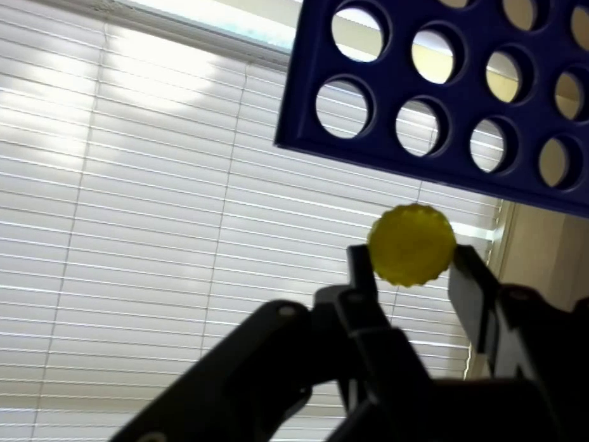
Estimate the yellow disc seen at (x=412, y=241)'s real width, not how big it looks in the image. In centimetres, please. -> About 2.9cm across.
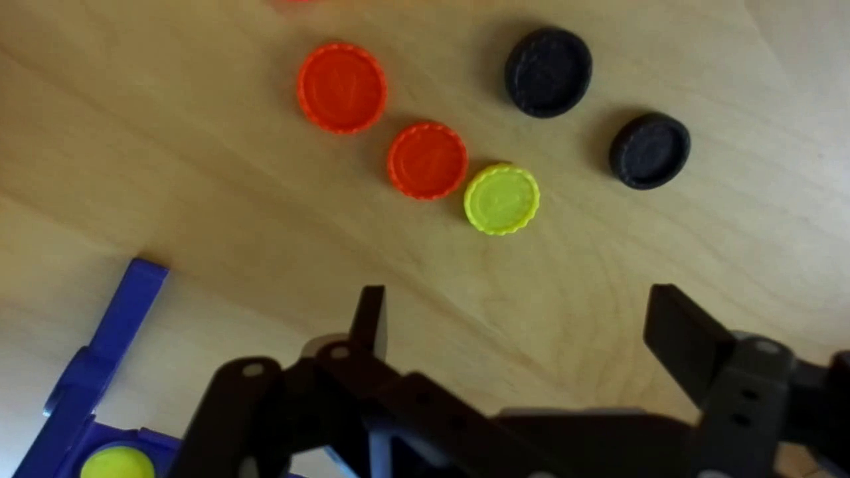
Estimate the yellow game disc seen at (x=503, y=191)'s real width, not how big it looks in the image. In centimetres, please. -> About 3.2cm across.
